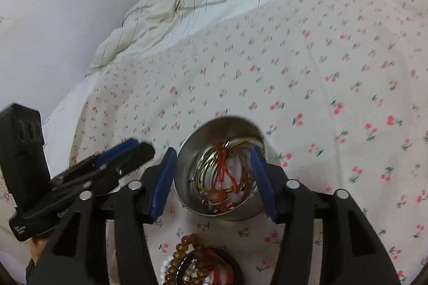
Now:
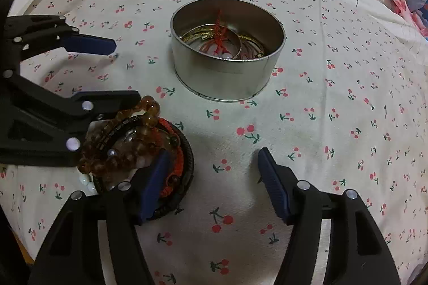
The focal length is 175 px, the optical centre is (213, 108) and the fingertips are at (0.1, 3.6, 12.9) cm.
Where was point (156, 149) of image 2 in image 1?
[213, 268]
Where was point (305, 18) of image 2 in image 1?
[291, 57]
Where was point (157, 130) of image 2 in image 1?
[208, 257]
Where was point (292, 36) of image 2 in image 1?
[288, 99]
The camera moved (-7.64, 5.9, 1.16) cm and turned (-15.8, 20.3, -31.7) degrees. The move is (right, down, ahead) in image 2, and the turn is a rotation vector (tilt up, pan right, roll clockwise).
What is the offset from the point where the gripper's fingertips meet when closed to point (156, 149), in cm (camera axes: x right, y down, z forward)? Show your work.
Match in image 1: (213, 268)
Lens distortion: too large to triangulate
Estimated depth ≈ 11.6 cm
Right of the camera ≈ -4.0 cm
Down from the camera ≈ 2.9 cm
From the fingertips = (right, down, depth) - fingertips = (-4.0, 2.9, 11.6) - (0.1, 3.6, 12.9) = (-4.1, -0.7, -1.3) cm
Between the fingers? maybe
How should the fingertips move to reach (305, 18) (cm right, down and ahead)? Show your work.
Match in image 1: (291, 57)
Lens distortion: too large to triangulate
Estimated depth ≈ 22.9 cm
Right of the camera ≈ 15.0 cm
Down from the camera ≈ -14.8 cm
From the fingertips = (right, down, depth) - fingertips = (15.0, -14.8, 22.9) - (0.1, 3.6, 12.9) = (14.9, -18.4, 10.0) cm
Between the fingers? no
